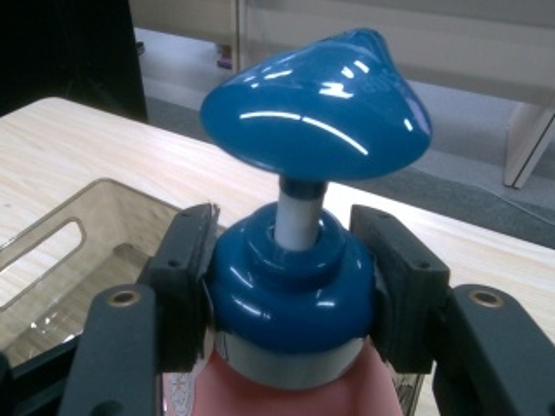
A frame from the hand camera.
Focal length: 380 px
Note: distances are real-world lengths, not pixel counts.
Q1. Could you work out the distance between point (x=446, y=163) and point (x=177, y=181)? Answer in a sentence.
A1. The segment joining point (x=446, y=163) and point (x=177, y=181) has a length of 1482 mm.

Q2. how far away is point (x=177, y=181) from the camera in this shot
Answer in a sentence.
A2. The camera sees point (x=177, y=181) at a depth of 421 mm.

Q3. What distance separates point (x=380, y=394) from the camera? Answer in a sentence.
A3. The camera sees point (x=380, y=394) at a depth of 86 mm.

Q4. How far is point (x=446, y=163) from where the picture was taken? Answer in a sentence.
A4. In camera coordinates, point (x=446, y=163) has a depth of 1646 mm.

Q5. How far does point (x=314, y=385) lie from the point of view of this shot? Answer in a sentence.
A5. From the viewpoint of this photo, point (x=314, y=385) is 80 mm away.

